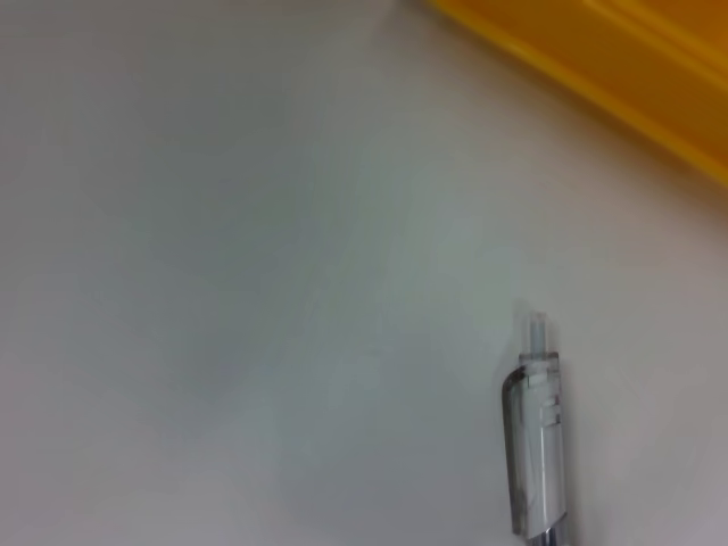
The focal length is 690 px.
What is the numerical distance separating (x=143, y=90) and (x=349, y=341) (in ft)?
0.33

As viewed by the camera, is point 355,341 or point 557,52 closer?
point 557,52

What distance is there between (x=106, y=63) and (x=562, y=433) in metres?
0.18

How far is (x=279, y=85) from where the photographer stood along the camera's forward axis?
0.21 m

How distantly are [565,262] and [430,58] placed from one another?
74 millimetres

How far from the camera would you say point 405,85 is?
0.21m

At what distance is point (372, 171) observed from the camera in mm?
207

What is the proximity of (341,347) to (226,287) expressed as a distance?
3.9cm

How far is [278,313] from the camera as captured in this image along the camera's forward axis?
0.668 feet

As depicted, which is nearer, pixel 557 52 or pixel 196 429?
pixel 557 52

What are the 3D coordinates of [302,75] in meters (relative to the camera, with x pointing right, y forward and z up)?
(-0.021, 0.213, 0.061)

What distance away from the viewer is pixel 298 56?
214 mm

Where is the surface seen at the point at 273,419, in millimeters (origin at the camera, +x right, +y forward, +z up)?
(-28, 200, -42)

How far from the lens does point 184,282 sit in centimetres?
20.6

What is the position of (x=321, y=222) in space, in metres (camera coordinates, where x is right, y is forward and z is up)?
(-0.015, 0.206, 0.016)

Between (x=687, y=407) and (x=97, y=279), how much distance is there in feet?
0.57

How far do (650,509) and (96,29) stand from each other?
218 millimetres

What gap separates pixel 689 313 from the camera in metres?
0.20

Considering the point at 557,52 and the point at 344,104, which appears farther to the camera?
the point at 344,104

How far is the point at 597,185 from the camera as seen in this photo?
0.669 feet

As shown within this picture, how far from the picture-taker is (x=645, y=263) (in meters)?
0.20
